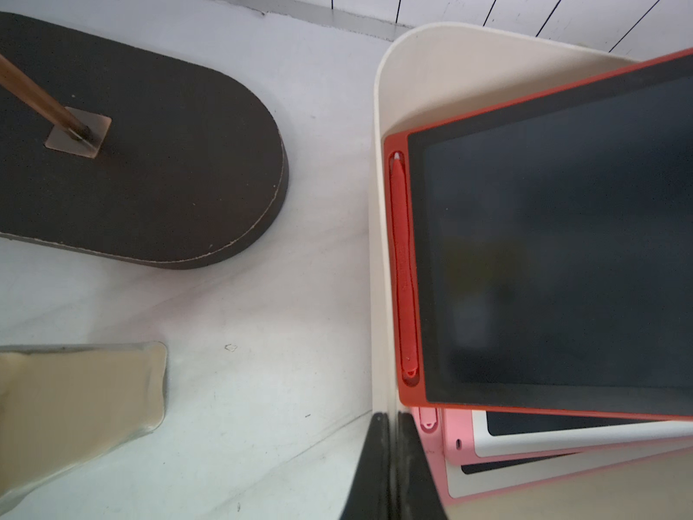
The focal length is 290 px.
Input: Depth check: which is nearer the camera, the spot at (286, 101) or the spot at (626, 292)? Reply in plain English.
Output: It looks like the spot at (626, 292) is nearer.
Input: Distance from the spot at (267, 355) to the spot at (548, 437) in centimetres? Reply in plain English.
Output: Roughly 16.6cm in a straight line.
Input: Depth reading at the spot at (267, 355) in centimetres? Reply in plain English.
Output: Somewhere near 18.0cm.
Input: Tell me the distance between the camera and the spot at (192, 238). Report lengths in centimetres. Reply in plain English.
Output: The spot at (192, 238) sits about 17.3cm away.
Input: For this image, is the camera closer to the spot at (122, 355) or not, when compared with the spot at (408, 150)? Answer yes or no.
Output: Yes.
